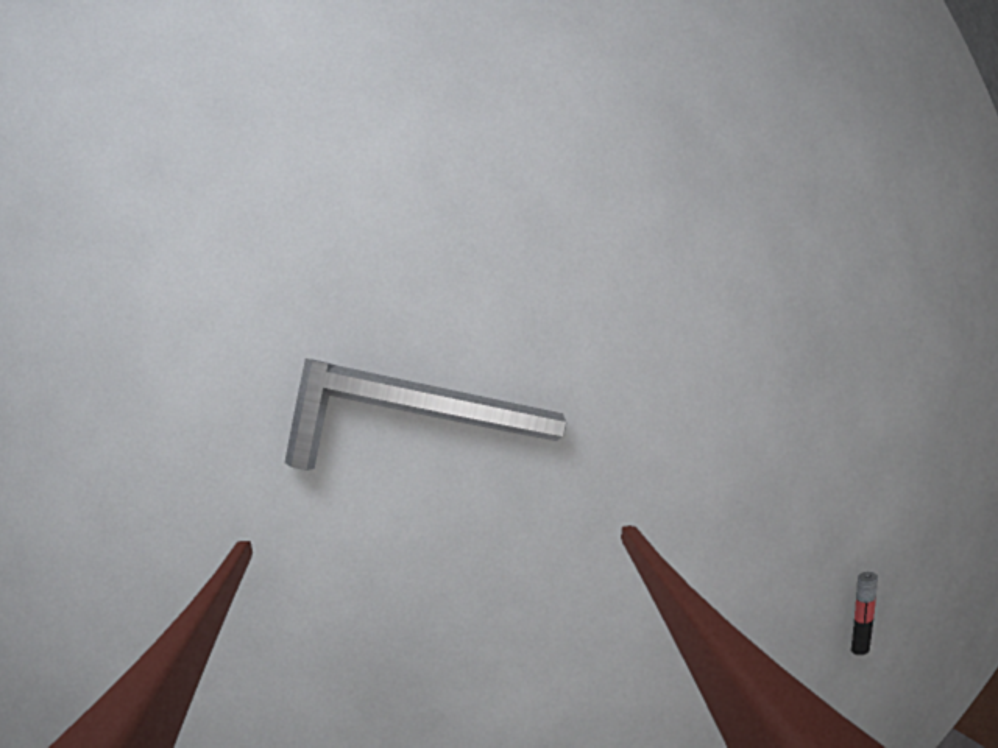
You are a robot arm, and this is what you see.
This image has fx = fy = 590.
the hex key located at <404, 399> offset from gripper (L/R): left: 0.3 inches
distance, fingertips to the point at <749, 237>: 6.3 inches
left or right from the jaws to the battery located at <864, 613>: right
the hex key located at <404, 399> offset from the gripper tips along pointing direction: 1.7 inches
the battery located at <864, 613> depth estimate: 8.5 inches
